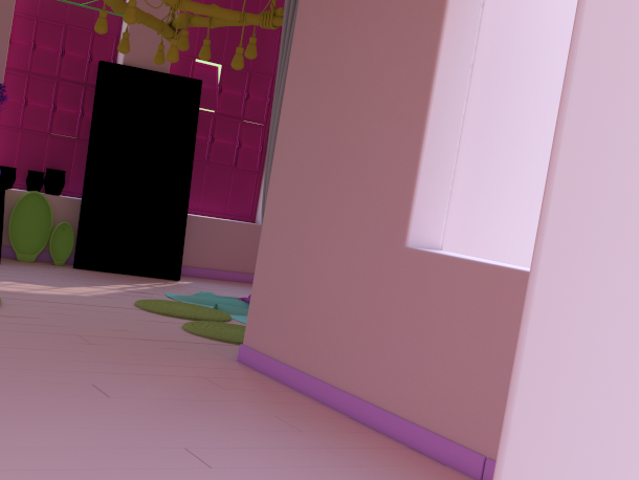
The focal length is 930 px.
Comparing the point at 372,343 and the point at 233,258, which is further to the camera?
the point at 233,258

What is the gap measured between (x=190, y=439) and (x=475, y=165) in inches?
83.6

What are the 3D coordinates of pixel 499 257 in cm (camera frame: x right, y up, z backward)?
(97, -9, -514)

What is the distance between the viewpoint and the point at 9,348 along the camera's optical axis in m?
5.05

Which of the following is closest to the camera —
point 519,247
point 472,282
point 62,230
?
point 472,282

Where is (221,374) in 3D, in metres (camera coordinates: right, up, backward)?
(-0.57, -0.78, -5.35)

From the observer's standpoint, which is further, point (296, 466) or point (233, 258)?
point (233, 258)

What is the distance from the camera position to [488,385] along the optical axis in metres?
4.10

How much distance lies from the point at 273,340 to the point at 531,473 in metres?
4.62

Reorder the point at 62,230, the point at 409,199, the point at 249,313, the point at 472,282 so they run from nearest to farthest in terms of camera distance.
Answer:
the point at 472,282
the point at 409,199
the point at 249,313
the point at 62,230

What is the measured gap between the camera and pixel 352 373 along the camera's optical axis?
4900 mm

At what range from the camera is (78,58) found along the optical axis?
9791 millimetres

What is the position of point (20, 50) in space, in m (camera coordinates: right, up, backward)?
(-3.10, 1.96, -9.44)

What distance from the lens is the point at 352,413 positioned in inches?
190

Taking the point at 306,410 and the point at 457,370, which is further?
the point at 306,410

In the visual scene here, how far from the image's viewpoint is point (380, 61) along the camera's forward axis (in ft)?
16.4

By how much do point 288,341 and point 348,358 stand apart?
1.95 feet

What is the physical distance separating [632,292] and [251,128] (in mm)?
10321

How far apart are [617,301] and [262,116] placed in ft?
34.0

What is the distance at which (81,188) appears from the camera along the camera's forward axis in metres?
9.99

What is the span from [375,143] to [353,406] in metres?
1.38

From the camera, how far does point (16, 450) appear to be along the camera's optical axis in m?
3.34

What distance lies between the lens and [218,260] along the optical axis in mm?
10785
